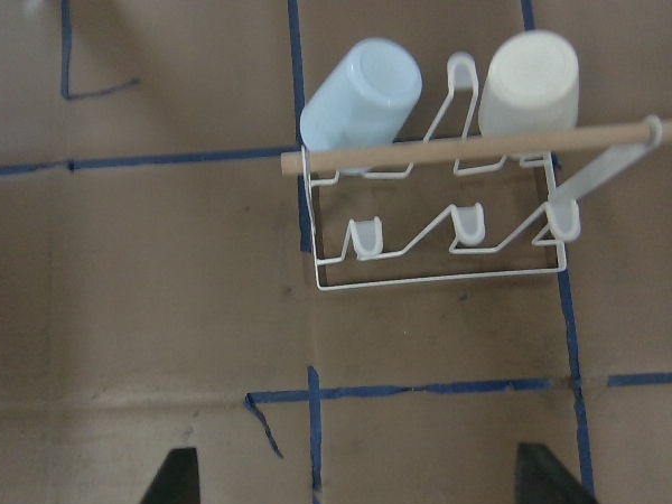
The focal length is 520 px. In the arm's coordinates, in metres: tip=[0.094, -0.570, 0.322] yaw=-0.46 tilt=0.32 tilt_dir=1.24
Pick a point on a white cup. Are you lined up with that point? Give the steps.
White cup: at (531, 92)
Where the gripper would land: (348, 405)
Error right in the picture ≈ 0.131 m
Error up in the picture ≈ 0.212 m
Picture right, in the arm's axes = (cos(yaw), sin(yaw)) = (cos(-0.46), sin(-0.46)) = (0.896, -0.444)
Picture up, in the arm's axes = (-sin(yaw), cos(yaw)) = (0.444, 0.896)
Move = error right × picture right + error up × picture up = 0.131 × (0.896, -0.444) + 0.212 × (0.444, 0.896) = (0.212, 0.132) m
New position = tip + move = (0.094, -0.570) + (0.212, 0.132) = (0.306, -0.438) m
Distance to move = √(0.212² + 0.132²) = 0.250 m
Lined up (within 0.02 m)? 0.250 ≥ 0.02, so no
